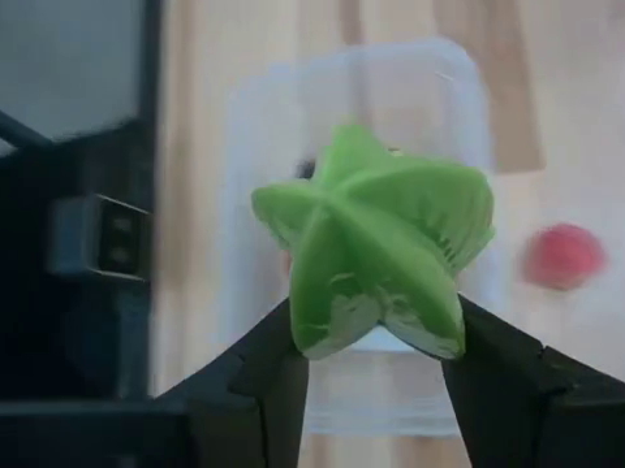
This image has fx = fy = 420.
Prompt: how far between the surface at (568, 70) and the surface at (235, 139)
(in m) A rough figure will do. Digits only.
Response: 0.20

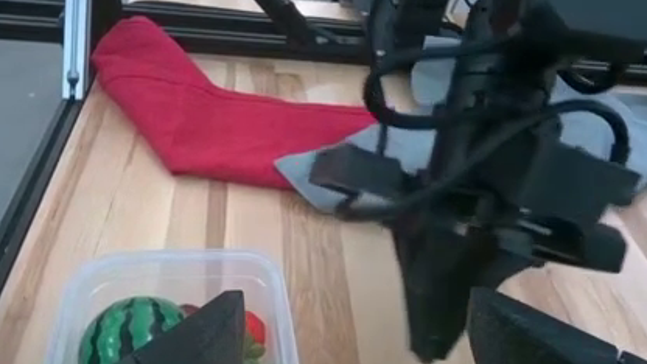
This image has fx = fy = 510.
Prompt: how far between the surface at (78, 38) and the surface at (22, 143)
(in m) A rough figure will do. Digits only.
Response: 1.48

